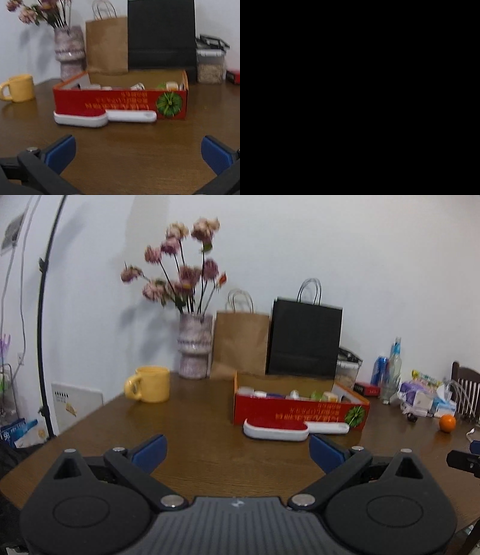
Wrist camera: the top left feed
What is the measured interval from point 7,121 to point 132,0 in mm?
594

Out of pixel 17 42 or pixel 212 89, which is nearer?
pixel 212 89

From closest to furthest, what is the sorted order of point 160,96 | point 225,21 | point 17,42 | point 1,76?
point 160,96, point 225,21, point 17,42, point 1,76

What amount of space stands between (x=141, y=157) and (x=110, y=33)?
2.060 ft

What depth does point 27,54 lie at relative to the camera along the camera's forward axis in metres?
1.09

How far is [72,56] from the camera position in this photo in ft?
2.88

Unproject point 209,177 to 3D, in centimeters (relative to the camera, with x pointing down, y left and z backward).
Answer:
(11.4, -12.2, -26.4)

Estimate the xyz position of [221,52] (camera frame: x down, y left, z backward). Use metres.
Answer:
(-0.158, -0.358, -0.681)

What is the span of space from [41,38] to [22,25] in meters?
0.17

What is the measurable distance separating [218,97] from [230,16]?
385mm

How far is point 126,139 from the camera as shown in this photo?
399mm

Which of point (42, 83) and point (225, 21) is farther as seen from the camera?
point (42, 83)

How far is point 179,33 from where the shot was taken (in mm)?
713

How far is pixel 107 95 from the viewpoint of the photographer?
48.7 centimetres

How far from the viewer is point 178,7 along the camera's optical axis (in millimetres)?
688

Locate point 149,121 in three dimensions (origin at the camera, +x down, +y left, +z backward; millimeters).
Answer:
(50, -63, -445)

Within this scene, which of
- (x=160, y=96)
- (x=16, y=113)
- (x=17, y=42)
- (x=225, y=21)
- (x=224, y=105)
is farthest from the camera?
(x=17, y=42)

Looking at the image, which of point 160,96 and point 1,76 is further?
point 1,76

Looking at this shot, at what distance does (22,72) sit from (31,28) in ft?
0.85

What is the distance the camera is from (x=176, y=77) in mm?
653

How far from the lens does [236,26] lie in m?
0.73

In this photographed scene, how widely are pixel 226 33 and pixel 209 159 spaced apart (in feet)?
2.61

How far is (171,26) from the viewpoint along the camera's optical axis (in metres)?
0.71
